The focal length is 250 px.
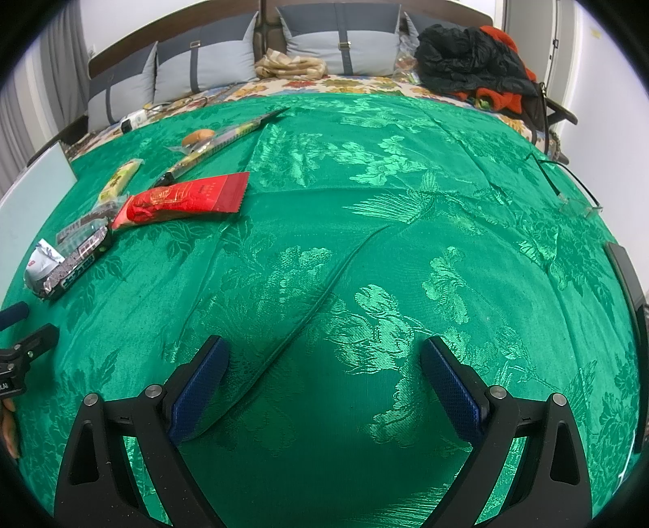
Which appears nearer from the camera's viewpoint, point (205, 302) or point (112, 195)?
point (205, 302)

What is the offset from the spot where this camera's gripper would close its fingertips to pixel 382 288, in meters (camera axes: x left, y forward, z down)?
(-0.033, 0.006, -0.026)

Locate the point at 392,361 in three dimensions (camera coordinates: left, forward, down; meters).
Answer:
(-0.034, 0.111, 0.044)

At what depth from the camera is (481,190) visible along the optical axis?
0.636 feet

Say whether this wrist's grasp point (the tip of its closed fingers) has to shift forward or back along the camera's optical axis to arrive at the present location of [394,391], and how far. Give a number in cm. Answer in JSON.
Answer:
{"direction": "back", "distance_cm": 2.7}

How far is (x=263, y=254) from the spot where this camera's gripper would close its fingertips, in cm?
6.2

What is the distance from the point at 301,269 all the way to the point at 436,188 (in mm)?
140

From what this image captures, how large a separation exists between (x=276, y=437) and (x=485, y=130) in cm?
49.0

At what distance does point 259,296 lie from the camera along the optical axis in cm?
13.4

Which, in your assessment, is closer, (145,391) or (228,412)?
(145,391)

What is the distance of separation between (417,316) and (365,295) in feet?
0.100

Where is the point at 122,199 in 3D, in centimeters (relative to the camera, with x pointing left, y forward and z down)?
(21.5, 20.0, -7.5)

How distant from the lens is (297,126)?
0.281 m

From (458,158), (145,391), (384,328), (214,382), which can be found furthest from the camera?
(458,158)

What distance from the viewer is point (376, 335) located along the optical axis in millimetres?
119

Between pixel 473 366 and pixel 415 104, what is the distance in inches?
17.79

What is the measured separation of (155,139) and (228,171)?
0.857 ft

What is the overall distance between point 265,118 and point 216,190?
176mm

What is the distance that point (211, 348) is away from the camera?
0.316 ft

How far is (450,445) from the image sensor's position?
0.271 ft

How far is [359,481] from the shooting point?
3.05 inches

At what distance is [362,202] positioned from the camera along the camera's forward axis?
17.9 cm

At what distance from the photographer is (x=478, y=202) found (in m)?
0.182

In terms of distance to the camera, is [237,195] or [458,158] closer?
[237,195]

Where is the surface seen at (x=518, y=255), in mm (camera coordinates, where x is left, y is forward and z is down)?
(-149, 147, -10)

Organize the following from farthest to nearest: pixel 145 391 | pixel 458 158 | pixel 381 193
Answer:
pixel 458 158
pixel 381 193
pixel 145 391

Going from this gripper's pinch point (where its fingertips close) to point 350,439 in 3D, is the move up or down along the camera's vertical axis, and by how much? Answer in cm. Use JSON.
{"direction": "down", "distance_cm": 3.7}
